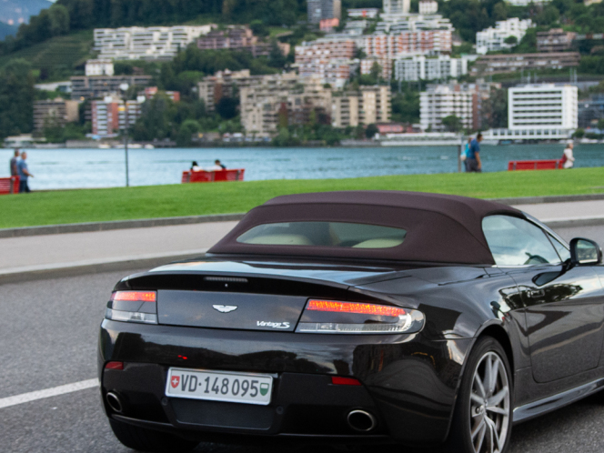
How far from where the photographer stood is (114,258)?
48.9 feet

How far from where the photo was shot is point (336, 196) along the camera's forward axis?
6267mm

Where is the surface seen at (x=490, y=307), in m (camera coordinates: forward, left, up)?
(5.32, -0.85, -0.37)

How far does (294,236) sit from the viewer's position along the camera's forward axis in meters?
5.99

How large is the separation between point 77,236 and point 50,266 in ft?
15.9

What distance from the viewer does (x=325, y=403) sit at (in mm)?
4888

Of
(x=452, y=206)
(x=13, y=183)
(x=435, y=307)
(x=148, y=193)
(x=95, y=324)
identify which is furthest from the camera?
(x=13, y=183)

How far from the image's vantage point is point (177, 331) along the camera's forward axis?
16.9 feet

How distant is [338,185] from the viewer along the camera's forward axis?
30944 mm

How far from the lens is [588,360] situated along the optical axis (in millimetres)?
6292

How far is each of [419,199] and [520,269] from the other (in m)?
0.62

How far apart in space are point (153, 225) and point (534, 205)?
7.93 m

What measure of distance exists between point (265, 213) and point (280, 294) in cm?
124

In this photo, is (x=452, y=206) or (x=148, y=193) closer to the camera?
(x=452, y=206)

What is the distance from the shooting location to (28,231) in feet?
63.7

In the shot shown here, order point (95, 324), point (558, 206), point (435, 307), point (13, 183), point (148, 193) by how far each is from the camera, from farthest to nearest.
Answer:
point (13, 183) > point (148, 193) > point (558, 206) > point (95, 324) > point (435, 307)

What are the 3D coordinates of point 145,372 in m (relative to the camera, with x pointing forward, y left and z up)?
(5.21, 0.67, -0.63)

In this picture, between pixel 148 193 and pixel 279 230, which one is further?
pixel 148 193

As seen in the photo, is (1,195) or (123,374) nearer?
(123,374)

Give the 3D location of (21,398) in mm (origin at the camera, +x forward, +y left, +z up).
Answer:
(7268, 1674, -1035)

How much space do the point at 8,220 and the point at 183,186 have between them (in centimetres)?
1046

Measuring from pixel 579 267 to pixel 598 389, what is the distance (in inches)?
27.2

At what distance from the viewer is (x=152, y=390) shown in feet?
17.0
